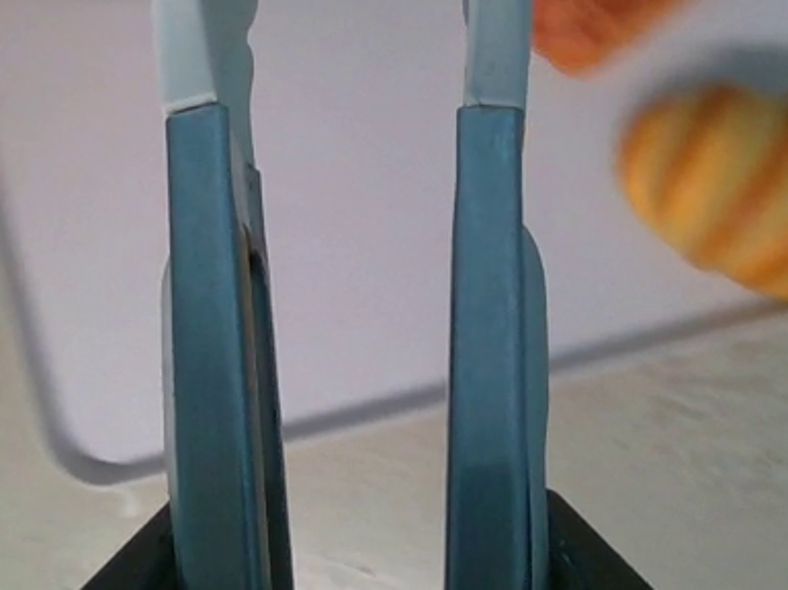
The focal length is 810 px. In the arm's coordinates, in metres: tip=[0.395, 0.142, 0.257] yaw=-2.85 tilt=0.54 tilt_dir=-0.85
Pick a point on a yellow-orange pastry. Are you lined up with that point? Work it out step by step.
Yellow-orange pastry: pixel (741, 175)
Going straight down, the gripper lands at: (512, 337)
Offset right in the image ≈ 0.081 m
Offset up in the image ≈ 0.060 m
Image right, in the arm's axes = (cos(yaw), sin(yaw)) = (cos(-2.85), sin(-2.85)) = (-0.958, -0.287)
Image up, in the arm's axes = (-sin(yaw), cos(yaw)) = (0.287, -0.958)
Move = offset right · image right + offset up · image up = 0.081 · (-0.958, -0.287) + 0.060 · (0.287, -0.958) = (-0.060, -0.081) m
New position = tip + move = (0.395, 0.142) + (-0.060, -0.081) = (0.335, 0.061) m
Distance to move = √((-0.060)² + (-0.081)²) = 0.101 m
Lined up (within 0.02 m)? 0.101 ≥ 0.02, so no
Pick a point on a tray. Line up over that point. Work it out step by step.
Tray: pixel (359, 37)
Going straight down, the gripper lands at: (512, 337)
Offset right in the image ≈ -0.064 m
Offset up in the image ≈ 0.130 m
Image right, in the arm's axes = (cos(yaw), sin(yaw)) = (cos(-2.85), sin(-2.85)) = (-0.958, -0.287)
Image up, in the arm's axes = (-sin(yaw), cos(yaw)) = (0.287, -0.958)
Move = offset right · image right + offset up · image up = -0.064 · (-0.958, -0.287) + 0.130 · (0.287, -0.958) = (0.099, -0.106) m
New position = tip + move = (0.395, 0.142) + (0.099, -0.106) = (0.494, 0.036) m
Distance to move = √(0.099² + (-0.106)²) = 0.145 m
Lined up before the move (within 0.02 m)? 0.145 ≥ 0.02, so no
